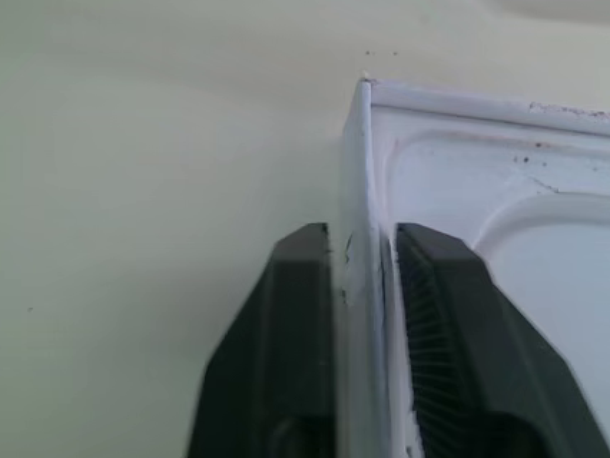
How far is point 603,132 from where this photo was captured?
11.9cm

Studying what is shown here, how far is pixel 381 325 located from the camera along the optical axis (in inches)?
3.57

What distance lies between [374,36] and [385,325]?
0.094 metres

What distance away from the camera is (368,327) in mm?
92

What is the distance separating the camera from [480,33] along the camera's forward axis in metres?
0.163

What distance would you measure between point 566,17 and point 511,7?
18mm

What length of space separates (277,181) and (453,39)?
0.244ft

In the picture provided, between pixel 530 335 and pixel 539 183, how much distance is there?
56 mm

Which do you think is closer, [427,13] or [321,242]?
[321,242]

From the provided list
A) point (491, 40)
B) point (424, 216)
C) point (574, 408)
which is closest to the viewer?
point (574, 408)

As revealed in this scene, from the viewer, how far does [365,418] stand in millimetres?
89

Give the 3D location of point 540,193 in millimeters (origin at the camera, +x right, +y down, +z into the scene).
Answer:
(48, -7, 114)

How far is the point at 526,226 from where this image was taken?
116mm

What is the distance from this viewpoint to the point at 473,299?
0.071 meters

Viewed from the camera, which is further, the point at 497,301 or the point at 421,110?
the point at 421,110

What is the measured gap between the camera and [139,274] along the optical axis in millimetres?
114

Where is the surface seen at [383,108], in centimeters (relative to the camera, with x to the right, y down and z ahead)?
(1.6, -2.4, 11.2)

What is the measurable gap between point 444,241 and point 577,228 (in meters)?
0.051

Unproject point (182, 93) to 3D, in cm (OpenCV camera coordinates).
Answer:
(-3.0, -3.3, 13.6)

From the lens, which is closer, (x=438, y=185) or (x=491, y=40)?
(x=438, y=185)

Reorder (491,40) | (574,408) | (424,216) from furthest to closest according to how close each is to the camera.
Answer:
(491,40) > (424,216) > (574,408)

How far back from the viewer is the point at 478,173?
0.372 ft
